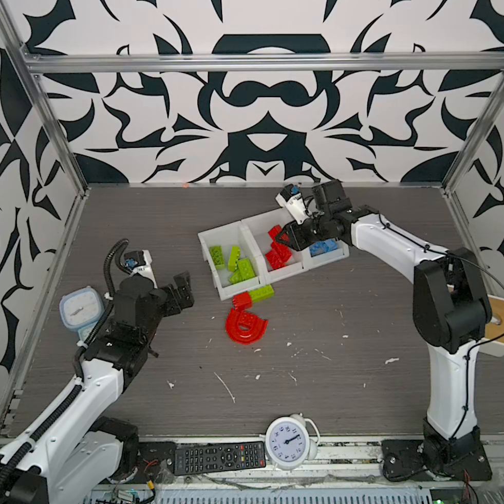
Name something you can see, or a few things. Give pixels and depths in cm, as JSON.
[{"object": "lone green lego brick", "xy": [216, 251], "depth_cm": 104.4}, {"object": "white analog clock", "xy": [291, 441], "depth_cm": 75.6}, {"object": "black remote control", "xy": [188, 459], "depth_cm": 74.2}]
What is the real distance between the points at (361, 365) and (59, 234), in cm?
92.6
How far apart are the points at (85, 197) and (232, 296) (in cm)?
61.7
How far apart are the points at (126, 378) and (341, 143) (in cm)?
89.5
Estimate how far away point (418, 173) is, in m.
1.247
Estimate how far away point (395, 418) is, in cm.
81.5
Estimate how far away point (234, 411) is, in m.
0.821
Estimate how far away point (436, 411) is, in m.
0.656
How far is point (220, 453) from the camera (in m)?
0.754
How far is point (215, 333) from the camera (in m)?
0.945
